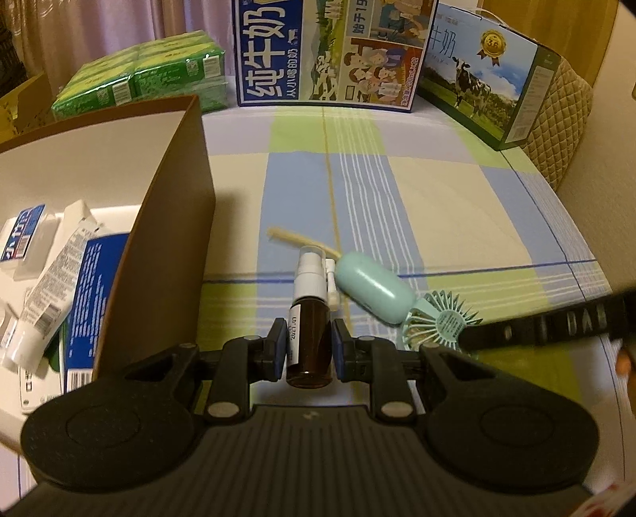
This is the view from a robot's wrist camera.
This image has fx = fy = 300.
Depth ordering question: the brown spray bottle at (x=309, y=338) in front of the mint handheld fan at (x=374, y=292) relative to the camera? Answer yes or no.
yes
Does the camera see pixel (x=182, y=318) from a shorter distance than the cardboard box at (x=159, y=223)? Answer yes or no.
no
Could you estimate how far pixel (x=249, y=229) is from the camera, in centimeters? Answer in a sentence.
In camera coordinates, pixel (x=249, y=229) has a depth of 27.0 cm.
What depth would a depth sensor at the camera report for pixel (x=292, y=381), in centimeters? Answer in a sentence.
The z-distance from the camera to pixel (x=292, y=381) is 13.3 cm.
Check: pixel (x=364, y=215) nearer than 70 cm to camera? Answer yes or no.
yes
